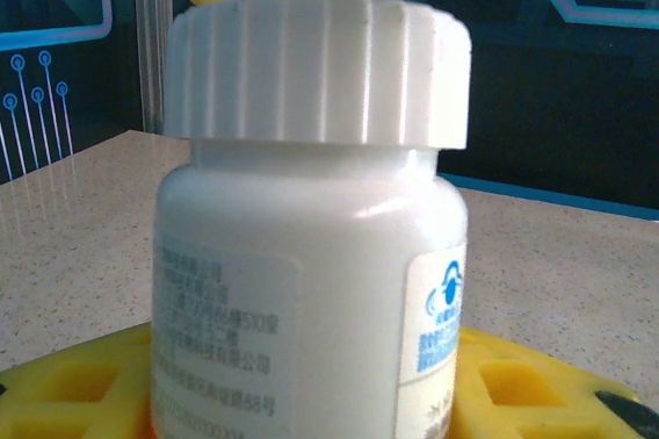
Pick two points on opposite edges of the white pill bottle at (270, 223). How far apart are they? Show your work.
Real size ≈ 3.9 cm
Endpoints: (155, 221), (467, 227)
Size in the image = √((467 - 155)² + (227 - 221)²) = 312 px
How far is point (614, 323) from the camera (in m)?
0.335
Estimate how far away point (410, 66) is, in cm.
4.8
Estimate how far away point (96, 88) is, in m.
0.607
